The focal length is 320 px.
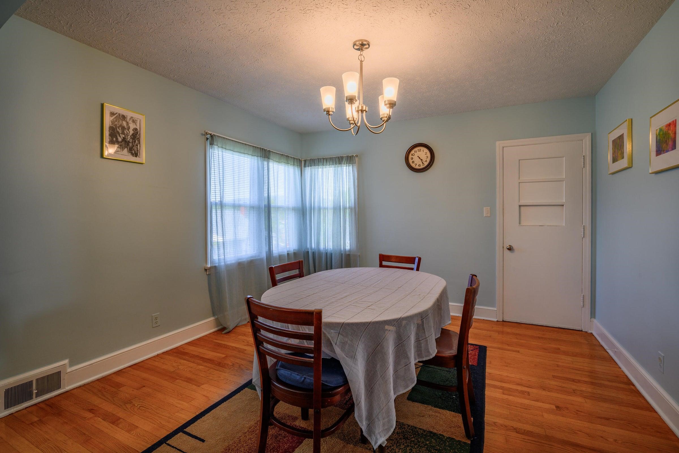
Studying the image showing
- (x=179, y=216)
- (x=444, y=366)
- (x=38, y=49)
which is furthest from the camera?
(x=179, y=216)

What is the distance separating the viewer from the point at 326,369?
1.54 m

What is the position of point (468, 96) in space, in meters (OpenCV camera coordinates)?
(1.33, -1.34, 3.28)

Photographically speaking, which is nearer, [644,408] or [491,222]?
[644,408]

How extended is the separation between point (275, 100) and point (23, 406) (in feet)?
10.2

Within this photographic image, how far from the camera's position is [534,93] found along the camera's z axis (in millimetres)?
3213

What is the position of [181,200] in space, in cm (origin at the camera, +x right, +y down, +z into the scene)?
(-149, -25, 301)

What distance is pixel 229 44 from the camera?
89.5 inches

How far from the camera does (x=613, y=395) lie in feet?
6.98

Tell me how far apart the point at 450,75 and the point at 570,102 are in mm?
1555

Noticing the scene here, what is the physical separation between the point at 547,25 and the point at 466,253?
93.9 inches

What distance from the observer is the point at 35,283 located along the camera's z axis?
6.85ft

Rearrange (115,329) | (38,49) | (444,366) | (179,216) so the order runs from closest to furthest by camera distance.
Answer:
(444,366)
(38,49)
(115,329)
(179,216)

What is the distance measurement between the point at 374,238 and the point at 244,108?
228 cm

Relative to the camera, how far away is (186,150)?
3.05 meters

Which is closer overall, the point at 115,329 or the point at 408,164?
the point at 115,329

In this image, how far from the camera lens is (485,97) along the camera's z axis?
330cm

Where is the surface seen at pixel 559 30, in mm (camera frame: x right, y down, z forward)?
(1453, -1294, 2107)

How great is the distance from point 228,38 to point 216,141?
4.22ft

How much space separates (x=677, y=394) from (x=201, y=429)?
2.70m

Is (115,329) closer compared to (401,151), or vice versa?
(115,329)

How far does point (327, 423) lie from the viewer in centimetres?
187

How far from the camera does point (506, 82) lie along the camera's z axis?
2936 millimetres
